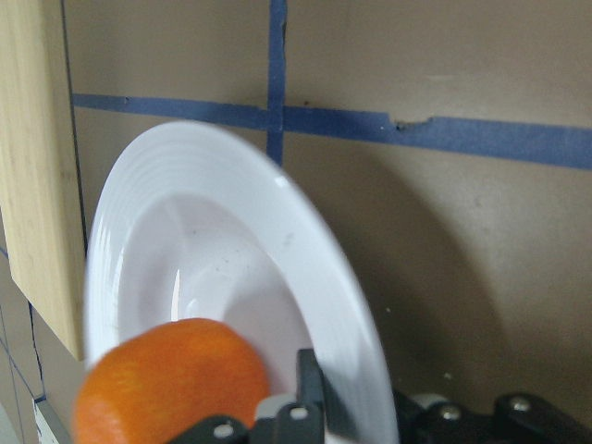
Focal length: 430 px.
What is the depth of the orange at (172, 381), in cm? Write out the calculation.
True size ≈ 7.5 cm
Opposite edges: (76, 400), (262, 364)
Size in the image = sqrt((262 - 76)^2 + (400 - 364)^2) = 189 px
Depth = focal length * true size / size in the image = 430 * 7.5 / 189 = 17.1 cm
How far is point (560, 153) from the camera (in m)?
0.107
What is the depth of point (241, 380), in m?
0.178
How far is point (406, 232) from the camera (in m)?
0.142
